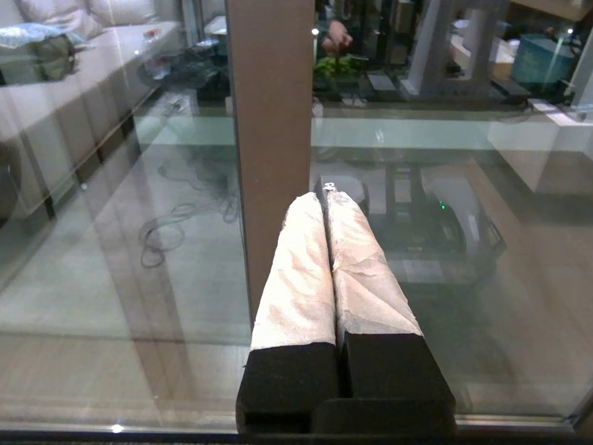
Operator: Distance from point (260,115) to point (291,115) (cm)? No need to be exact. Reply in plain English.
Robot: roughly 3 centimetres
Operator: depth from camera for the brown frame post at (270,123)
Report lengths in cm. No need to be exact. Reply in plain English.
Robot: 40 centimetres or so.
